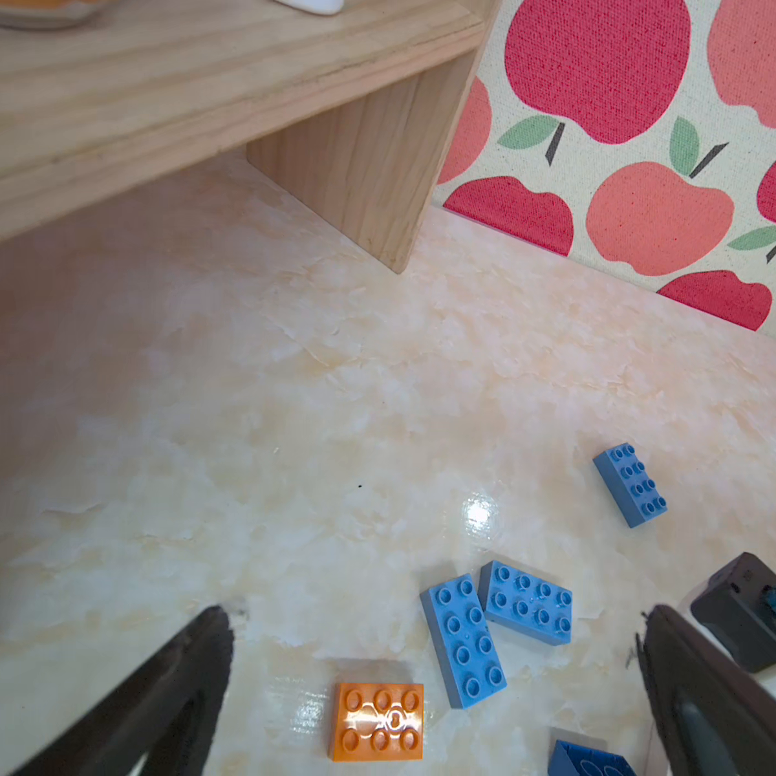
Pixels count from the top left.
> vertical offset, wrist-cam image, gripper line to the blue brick at (472, 672)
down 0.177m
> Please report the distance between the fingertips and the orange brick at (377, 734).
~0.185m
> how far forward must the claw go to be level with the blue brick at (472, 672)
~0.097m
> By how much, and which way, is the blue brick at (472, 672) off to the side of the gripper?
right 0.018m
